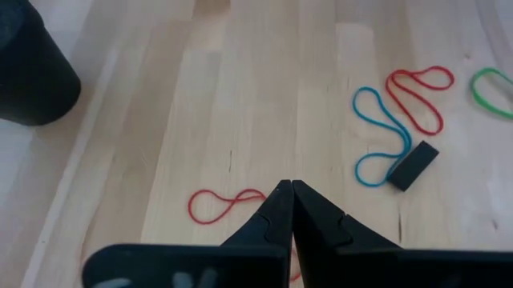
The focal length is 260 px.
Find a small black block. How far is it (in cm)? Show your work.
Pixel: (419, 158)
Endpoints: (404, 158), (420, 172)
Span in the image = sqrt((420 - 404)**2 + (172 - 158)**2) = 21 px
Real span ~ 2.0 cm
Distance = focal length * real span / span in the image = 260 * 2.0 / 21 = 24.8 cm
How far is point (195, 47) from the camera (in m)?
0.32
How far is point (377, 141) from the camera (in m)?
0.27
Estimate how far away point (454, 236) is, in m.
0.23
